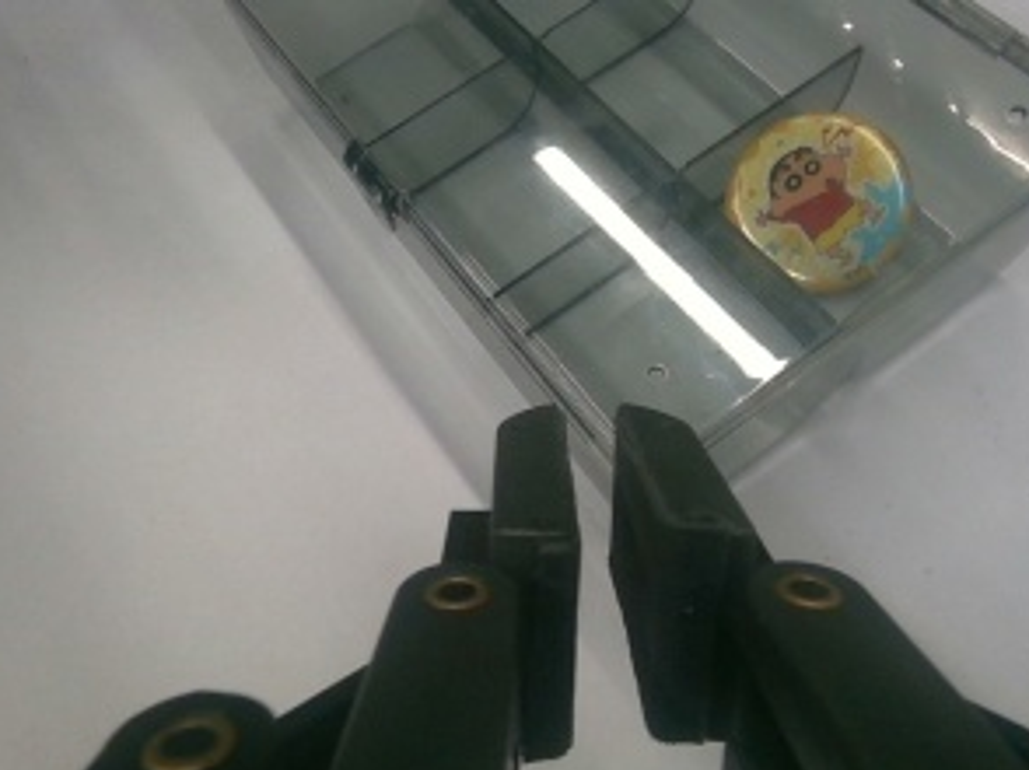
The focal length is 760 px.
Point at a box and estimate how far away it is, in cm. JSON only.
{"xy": [540, 127], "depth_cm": 22.1}
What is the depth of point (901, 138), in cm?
19.4
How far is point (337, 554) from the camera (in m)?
0.184
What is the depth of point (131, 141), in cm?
24.5
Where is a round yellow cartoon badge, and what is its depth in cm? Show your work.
Location: (820, 183)
Endpoints: (763, 133), (886, 256)
Apparent size = sqrt((886 - 763)^2 + (256 - 133)^2) = 174 px
True size ≈ 4.2 cm
Distance from the camera = focal length * true size / apparent size = 760 * 4.2 / 174 = 18.3 cm
